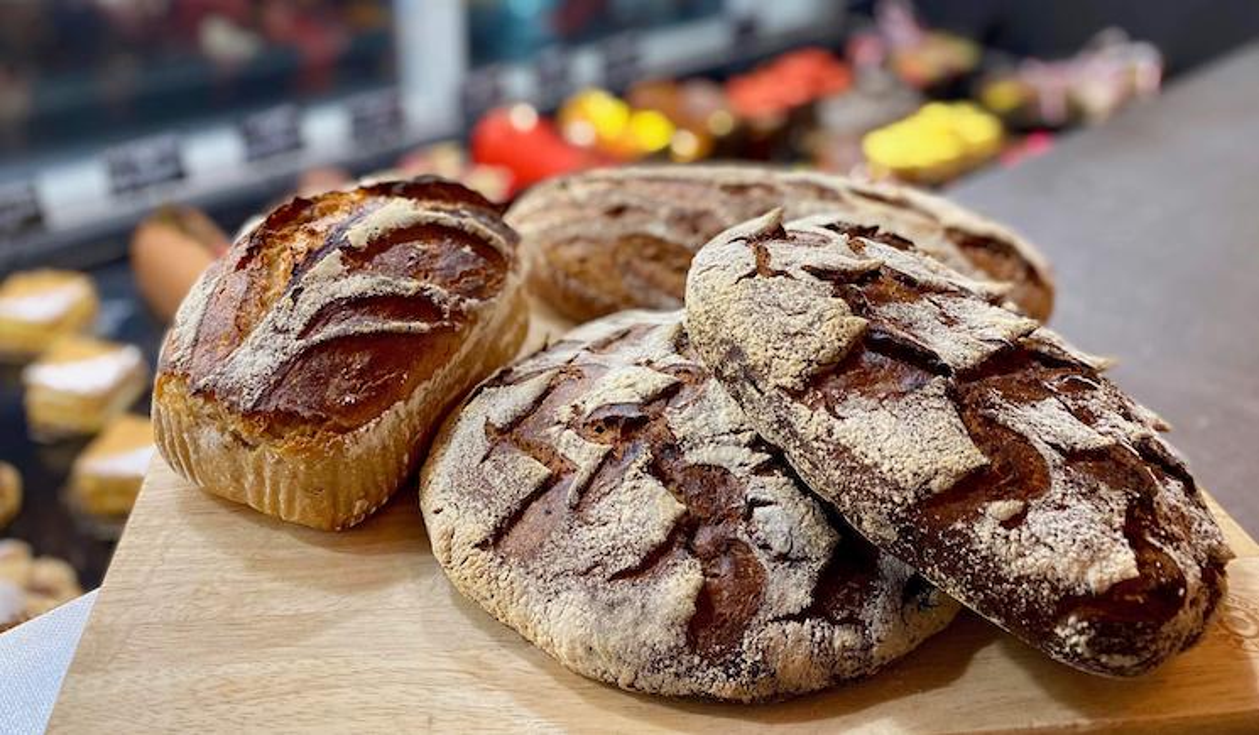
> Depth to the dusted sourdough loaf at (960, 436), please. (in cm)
About 77.3 cm.
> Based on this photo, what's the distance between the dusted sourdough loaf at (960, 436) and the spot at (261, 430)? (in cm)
About 33.9 cm.
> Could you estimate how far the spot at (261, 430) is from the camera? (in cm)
About 82.4 cm.
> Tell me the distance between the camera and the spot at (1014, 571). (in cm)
About 75.9 cm.
